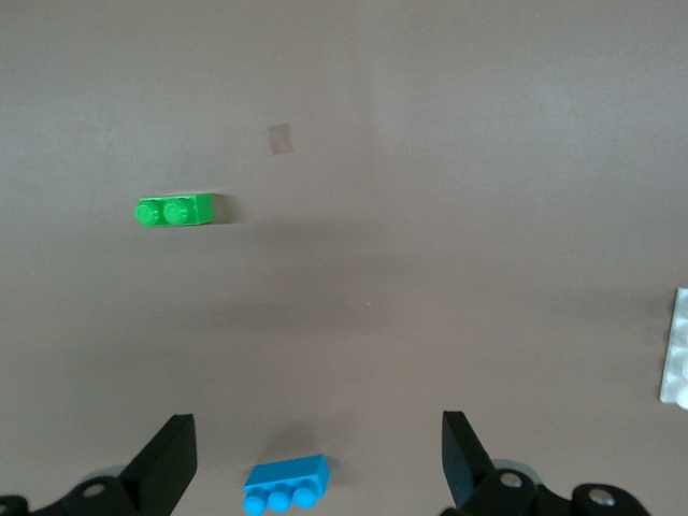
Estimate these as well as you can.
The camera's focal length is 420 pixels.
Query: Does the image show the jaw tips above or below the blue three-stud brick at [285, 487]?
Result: above
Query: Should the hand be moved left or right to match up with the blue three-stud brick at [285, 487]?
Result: left
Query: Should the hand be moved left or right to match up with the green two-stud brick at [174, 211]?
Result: left
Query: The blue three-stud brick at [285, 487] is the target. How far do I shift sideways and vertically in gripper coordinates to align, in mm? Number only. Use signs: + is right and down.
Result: -63, 229
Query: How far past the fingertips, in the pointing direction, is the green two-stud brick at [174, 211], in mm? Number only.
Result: 263
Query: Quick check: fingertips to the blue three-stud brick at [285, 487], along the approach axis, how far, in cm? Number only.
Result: 30.3
